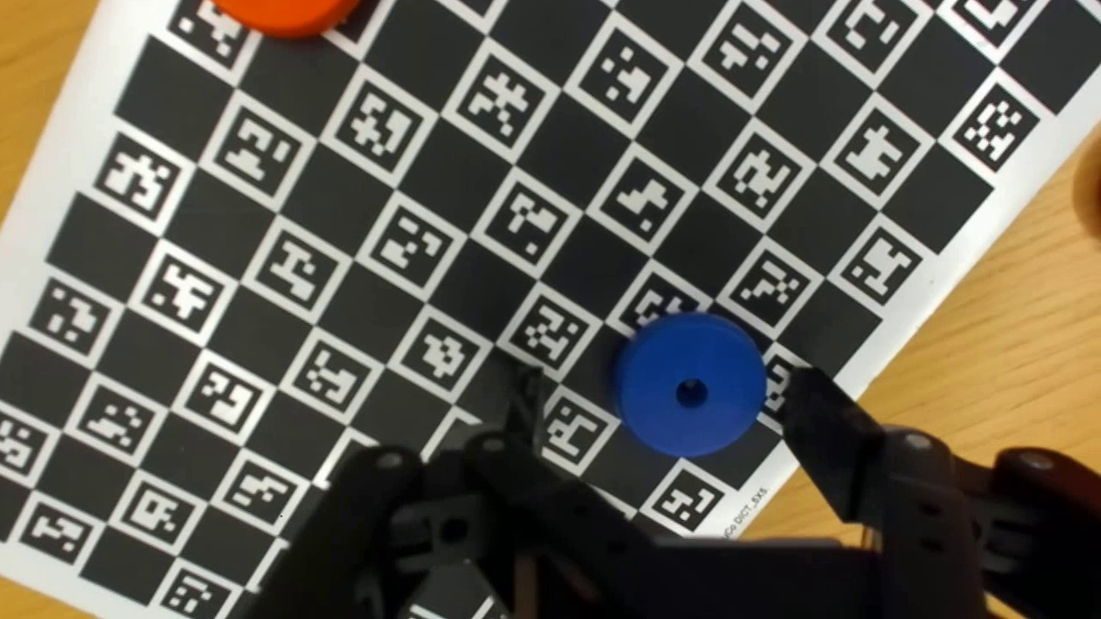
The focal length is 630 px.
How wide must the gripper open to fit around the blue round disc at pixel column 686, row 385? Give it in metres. 0.037 m
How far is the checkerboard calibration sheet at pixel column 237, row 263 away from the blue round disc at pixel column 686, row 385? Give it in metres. 0.115 m
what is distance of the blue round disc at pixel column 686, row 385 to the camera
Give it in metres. 0.164 m
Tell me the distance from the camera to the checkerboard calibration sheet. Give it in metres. 0.152 m
